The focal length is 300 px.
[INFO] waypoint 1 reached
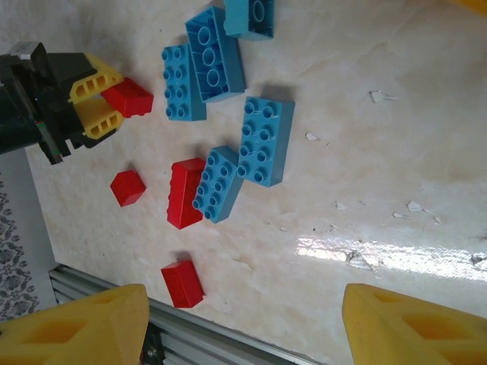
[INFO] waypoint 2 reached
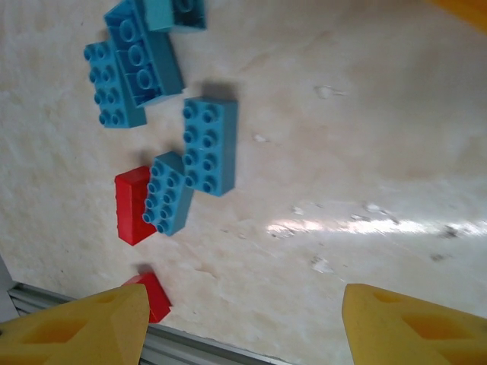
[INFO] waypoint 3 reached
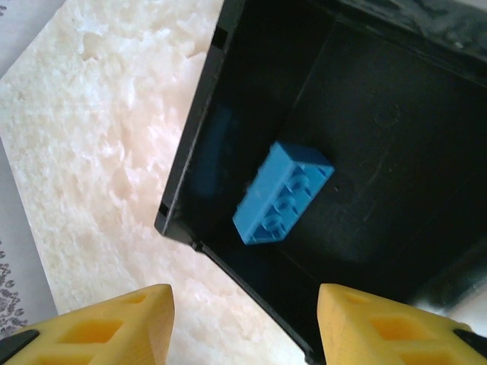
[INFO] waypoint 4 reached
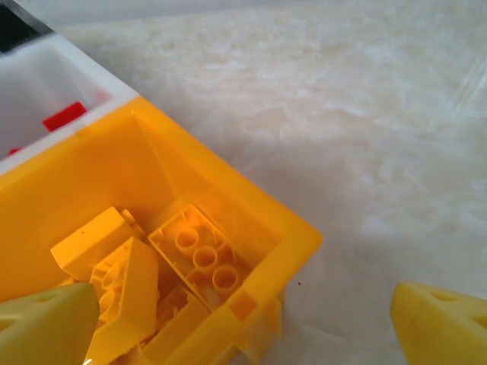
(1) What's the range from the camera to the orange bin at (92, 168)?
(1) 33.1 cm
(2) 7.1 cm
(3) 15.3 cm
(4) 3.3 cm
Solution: (3)
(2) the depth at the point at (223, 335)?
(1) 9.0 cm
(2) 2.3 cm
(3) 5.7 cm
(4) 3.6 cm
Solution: (1)
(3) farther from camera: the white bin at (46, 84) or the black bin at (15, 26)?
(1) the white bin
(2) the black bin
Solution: (2)
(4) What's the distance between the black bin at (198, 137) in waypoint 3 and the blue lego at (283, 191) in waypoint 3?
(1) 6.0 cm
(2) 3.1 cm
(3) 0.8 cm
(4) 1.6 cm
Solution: (1)
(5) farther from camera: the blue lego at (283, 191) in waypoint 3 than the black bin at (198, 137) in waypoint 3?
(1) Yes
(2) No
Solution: (1)
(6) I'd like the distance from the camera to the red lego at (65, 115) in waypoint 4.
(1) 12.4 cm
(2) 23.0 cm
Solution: (2)
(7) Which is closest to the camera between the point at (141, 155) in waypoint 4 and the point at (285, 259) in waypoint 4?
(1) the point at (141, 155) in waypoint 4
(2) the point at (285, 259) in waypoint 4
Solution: (2)
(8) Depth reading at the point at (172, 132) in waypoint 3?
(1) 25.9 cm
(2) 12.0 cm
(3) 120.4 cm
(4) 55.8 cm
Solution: (1)
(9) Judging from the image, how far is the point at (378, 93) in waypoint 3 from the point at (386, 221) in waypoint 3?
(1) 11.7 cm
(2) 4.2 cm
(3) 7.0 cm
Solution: (3)
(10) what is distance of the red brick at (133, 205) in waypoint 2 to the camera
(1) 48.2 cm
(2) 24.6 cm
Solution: (2)
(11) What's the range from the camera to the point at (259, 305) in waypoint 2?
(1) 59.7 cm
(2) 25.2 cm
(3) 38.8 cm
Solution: (2)
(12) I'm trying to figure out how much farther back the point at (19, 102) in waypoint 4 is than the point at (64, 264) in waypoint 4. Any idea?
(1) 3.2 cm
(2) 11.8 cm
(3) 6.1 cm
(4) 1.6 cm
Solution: (3)
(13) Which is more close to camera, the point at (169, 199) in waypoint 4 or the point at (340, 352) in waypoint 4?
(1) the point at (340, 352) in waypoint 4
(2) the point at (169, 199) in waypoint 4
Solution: (1)
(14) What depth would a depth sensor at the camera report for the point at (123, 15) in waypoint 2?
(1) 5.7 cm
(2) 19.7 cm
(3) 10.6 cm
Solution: (2)
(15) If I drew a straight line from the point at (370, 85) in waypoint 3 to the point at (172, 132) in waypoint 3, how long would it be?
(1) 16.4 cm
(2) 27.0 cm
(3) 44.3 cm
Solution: (1)
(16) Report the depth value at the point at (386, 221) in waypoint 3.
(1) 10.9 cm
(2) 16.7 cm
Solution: (2)
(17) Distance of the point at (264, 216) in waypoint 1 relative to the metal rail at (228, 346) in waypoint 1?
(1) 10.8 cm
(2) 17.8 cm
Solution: (2)
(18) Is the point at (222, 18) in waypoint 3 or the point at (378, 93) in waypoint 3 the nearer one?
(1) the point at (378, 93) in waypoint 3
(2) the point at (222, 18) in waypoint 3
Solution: (2)
